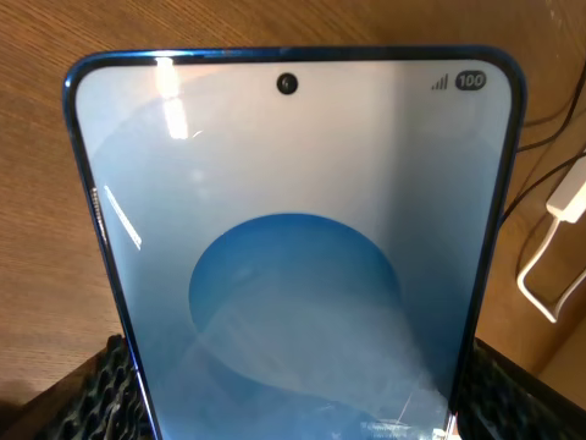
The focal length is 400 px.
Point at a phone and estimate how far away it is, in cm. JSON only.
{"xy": [294, 170], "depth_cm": 7.0}
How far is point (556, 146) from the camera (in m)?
0.47
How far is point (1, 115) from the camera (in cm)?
20.3
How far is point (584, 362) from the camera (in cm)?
79.3
